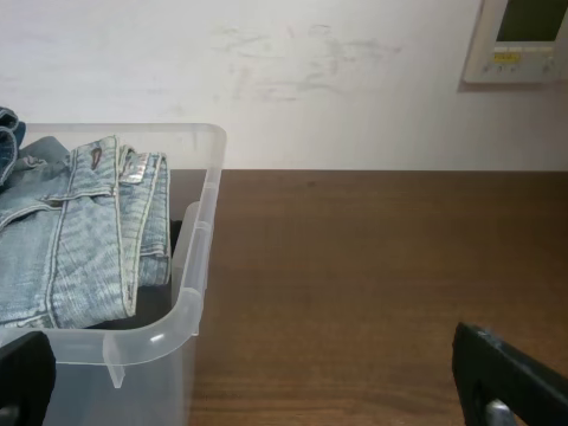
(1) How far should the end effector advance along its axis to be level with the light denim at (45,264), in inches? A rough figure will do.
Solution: About 4 inches
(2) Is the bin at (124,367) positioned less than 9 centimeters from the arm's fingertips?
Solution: Yes
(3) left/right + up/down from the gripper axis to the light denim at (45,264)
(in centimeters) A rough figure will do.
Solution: Left: 11 centimeters; down: 4 centimeters
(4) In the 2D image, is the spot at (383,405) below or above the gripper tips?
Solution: Below
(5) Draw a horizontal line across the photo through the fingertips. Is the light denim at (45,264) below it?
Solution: No
